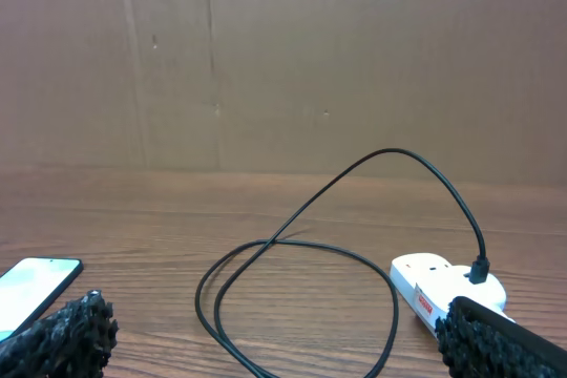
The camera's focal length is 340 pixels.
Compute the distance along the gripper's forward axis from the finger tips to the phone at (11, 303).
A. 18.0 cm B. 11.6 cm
A. 18.0 cm
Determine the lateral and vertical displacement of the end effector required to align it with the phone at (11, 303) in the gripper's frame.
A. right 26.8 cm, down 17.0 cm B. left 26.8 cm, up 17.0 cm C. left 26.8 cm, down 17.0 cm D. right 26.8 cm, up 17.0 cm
C. left 26.8 cm, down 17.0 cm
